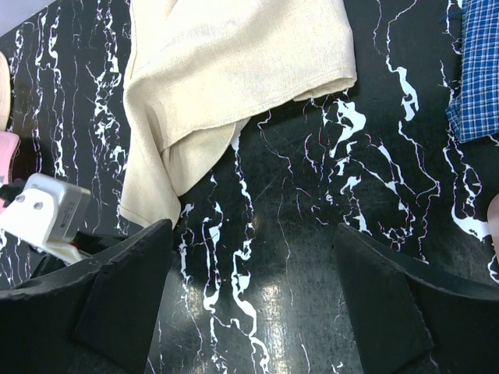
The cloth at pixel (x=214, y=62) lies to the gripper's left.
